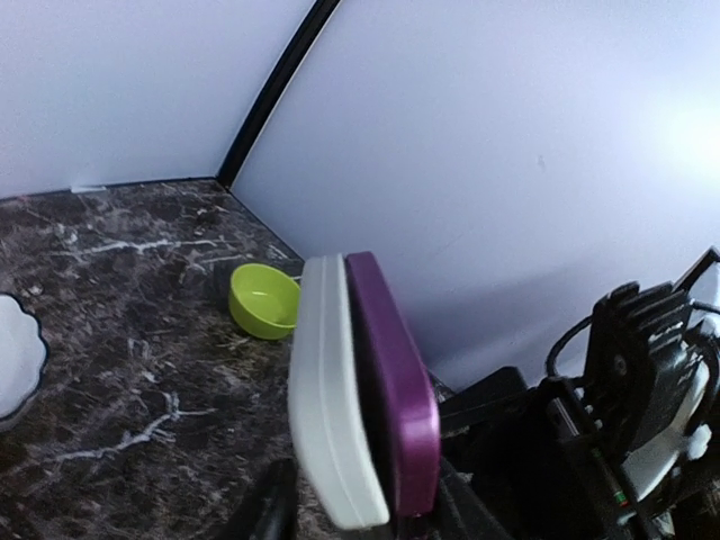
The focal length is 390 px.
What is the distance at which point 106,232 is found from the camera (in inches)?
17.99

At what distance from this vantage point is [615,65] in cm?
46.1

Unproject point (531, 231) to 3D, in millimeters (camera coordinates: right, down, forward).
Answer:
(298, -67, 587)

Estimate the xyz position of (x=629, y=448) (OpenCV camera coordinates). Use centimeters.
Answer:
(8.8, 5.6, 9.1)

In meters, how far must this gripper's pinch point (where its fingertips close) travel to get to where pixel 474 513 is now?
0.038

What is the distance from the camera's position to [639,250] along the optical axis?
20.06 inches

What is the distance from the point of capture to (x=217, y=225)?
2.070ft

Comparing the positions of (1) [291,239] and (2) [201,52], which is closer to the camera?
(2) [201,52]

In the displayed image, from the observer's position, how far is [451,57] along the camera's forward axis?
58.2cm

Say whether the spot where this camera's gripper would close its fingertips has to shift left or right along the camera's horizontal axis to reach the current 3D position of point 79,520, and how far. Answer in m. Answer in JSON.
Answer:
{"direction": "left", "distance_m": 0.211}

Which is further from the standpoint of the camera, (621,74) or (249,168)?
(249,168)

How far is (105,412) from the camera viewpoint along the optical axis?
0.288 m

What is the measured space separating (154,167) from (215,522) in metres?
0.592

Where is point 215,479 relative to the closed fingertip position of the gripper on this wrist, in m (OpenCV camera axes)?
(-0.127, 0.137, 0.214)

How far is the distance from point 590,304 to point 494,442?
512 mm

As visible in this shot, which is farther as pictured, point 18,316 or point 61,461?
point 18,316

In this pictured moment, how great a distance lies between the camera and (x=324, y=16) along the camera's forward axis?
64.9 centimetres

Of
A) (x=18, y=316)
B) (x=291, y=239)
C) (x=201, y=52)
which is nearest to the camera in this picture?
(x=18, y=316)

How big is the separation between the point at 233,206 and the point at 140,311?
1.158 ft

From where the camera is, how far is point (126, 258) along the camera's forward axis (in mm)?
448

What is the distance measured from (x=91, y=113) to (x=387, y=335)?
22.94 inches

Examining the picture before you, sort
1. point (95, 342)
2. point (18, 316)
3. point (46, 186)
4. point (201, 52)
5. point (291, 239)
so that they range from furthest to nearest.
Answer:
point (291, 239) → point (201, 52) → point (46, 186) → point (95, 342) → point (18, 316)

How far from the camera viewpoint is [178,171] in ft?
2.254

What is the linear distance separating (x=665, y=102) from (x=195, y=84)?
0.786m

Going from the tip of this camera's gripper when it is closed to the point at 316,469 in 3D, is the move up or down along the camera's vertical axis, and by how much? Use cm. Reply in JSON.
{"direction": "up", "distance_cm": 2.0}

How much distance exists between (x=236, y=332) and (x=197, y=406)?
0.428ft

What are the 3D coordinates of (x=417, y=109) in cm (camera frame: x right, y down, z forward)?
(11.8, -28.4, 63.0)
